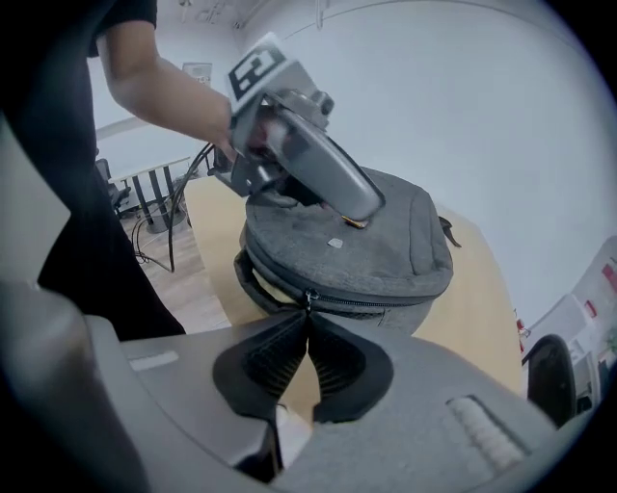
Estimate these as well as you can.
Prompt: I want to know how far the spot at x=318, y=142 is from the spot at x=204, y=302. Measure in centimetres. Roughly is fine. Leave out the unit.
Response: 117

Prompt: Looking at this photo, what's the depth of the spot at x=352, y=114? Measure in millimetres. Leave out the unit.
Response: 775

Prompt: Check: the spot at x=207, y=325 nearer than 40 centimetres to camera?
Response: No.

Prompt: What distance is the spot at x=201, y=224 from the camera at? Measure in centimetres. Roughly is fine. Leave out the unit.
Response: 23

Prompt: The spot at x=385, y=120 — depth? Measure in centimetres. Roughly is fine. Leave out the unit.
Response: 66

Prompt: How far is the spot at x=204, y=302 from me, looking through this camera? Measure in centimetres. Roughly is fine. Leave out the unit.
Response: 84

